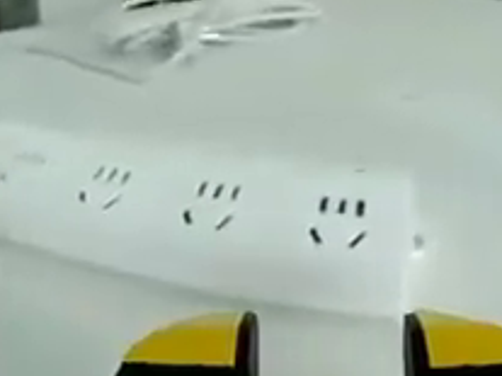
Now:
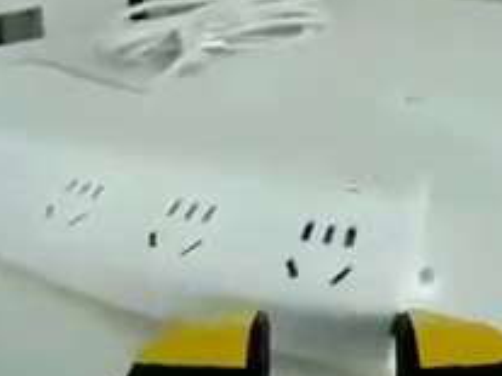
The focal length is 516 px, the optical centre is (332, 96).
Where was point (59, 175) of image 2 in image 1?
[69, 169]
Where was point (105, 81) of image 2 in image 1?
[107, 72]
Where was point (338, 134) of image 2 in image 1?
[335, 130]
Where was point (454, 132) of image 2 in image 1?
[448, 130]
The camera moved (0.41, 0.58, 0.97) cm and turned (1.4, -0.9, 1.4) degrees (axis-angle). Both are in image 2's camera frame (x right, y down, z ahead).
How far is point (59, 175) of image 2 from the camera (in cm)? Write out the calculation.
In image 1: (69, 169)
Lens distortion: too large to triangulate
Estimated depth ≈ 18.9 cm
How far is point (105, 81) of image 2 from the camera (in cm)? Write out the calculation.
In image 1: (107, 72)
Lens distortion: too large to triangulate
Estimated depth ≈ 41.1 cm
